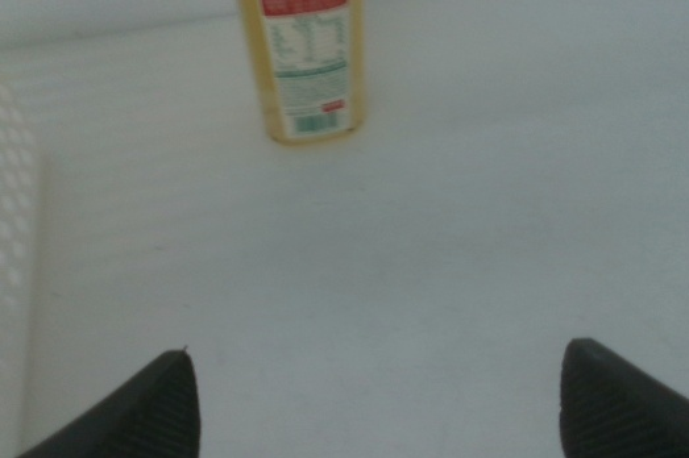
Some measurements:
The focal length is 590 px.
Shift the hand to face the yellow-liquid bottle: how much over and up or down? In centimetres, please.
3 left and 6 up
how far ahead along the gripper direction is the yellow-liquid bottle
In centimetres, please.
19
